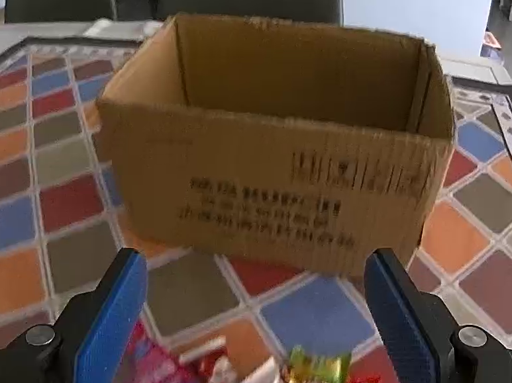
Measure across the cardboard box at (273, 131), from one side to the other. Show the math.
Physical size ≈ 20.3 cm
Opposite edges: (251, 260), (293, 22)
Apparent size = √((293 - 251)² + (260 - 22)²) = 242 px
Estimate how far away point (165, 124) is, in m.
0.25
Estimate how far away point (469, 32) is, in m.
1.32
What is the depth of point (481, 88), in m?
0.56
